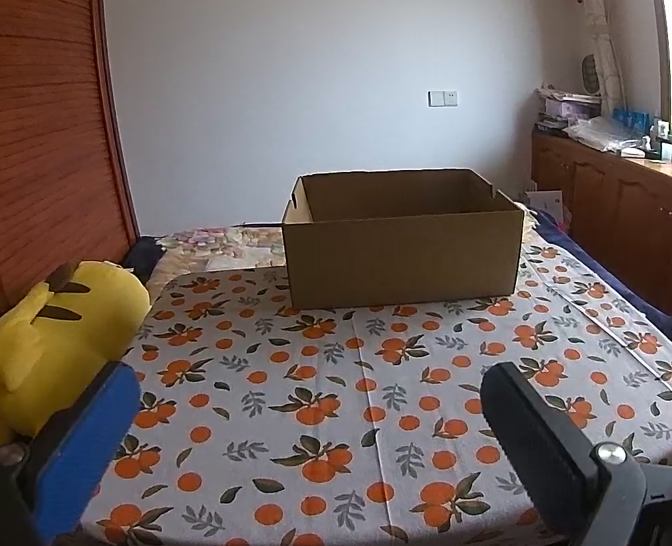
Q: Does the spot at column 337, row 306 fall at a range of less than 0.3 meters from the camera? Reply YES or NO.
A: NO.
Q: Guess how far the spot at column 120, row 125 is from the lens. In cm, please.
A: 200.3 centimeters or so.
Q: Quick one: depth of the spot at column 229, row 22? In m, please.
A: 1.822 meters from the camera.
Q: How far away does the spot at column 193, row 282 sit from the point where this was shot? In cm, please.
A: It's 62.4 centimeters away.
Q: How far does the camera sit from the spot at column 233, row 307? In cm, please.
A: About 55.2 centimeters.
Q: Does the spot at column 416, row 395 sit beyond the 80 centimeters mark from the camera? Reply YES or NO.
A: NO.
